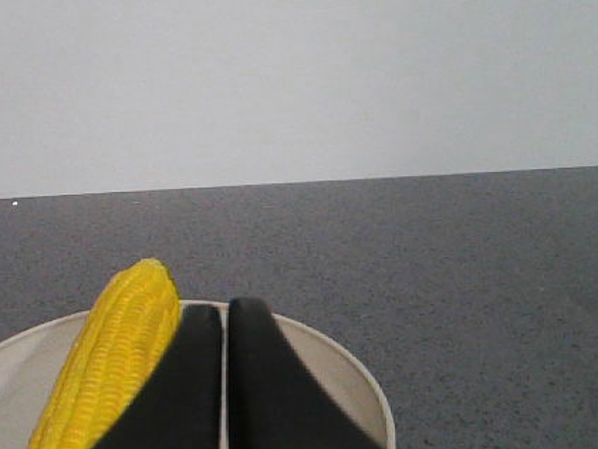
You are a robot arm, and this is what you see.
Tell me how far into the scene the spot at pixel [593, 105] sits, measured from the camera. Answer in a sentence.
The scene depth at the spot at pixel [593, 105] is 27.8 in.

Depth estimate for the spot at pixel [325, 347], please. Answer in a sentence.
The depth of the spot at pixel [325, 347] is 13.3 in.

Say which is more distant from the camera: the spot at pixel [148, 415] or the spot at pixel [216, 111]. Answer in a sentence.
Seen from the camera, of the spot at pixel [148, 415] and the spot at pixel [216, 111] the further one is the spot at pixel [216, 111].

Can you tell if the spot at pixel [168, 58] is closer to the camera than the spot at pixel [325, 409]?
no

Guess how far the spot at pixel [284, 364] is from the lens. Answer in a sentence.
The spot at pixel [284, 364] is at a depth of 3.7 in.

